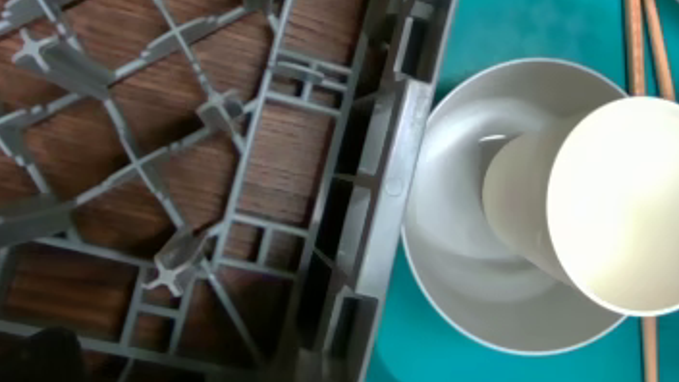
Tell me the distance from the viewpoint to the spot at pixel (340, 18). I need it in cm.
28.1 centimetres
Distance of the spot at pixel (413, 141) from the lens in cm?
18.6 centimetres
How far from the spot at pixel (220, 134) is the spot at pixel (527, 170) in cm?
13.0 centimetres
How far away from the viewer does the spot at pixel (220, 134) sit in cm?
27.4 centimetres
